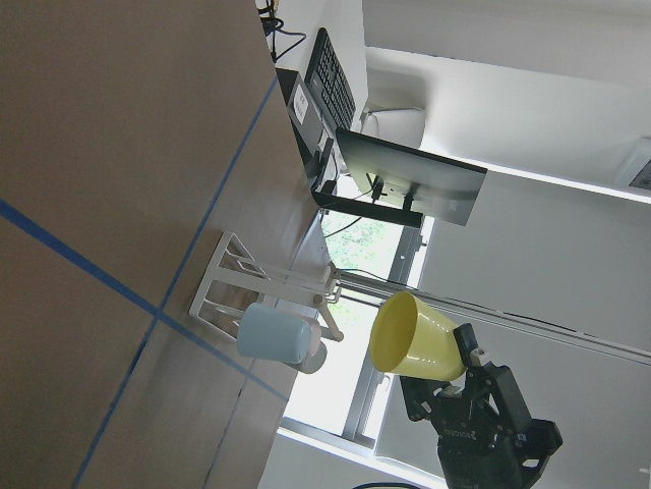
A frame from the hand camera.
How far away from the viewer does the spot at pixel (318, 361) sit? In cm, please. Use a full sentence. Looking through the camera, the spot at pixel (318, 361) is about 75.8 centimetres away.
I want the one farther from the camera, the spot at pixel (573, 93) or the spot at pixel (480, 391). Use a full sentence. Seen from the camera, of the spot at pixel (573, 93) and the spot at pixel (480, 391) the further one is the spot at pixel (573, 93).
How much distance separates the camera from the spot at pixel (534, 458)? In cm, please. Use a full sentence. From the look of it, the spot at pixel (534, 458) is 50.4 centimetres from the camera.
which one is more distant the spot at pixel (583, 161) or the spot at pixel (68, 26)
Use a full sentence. Of the spot at pixel (583, 161) and the spot at pixel (68, 26), the one farther from the camera is the spot at pixel (583, 161).
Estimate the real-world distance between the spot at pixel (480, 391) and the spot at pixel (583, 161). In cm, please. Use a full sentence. Measured point to point, the spot at pixel (480, 391) and the spot at pixel (583, 161) are 243.6 centimetres apart.
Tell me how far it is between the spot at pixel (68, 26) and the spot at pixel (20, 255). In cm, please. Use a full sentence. Going straight from the spot at pixel (68, 26) to the spot at pixel (20, 255) covers 18.1 centimetres.
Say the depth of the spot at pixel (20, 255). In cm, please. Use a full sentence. The spot at pixel (20, 255) is at a depth of 37.1 centimetres.
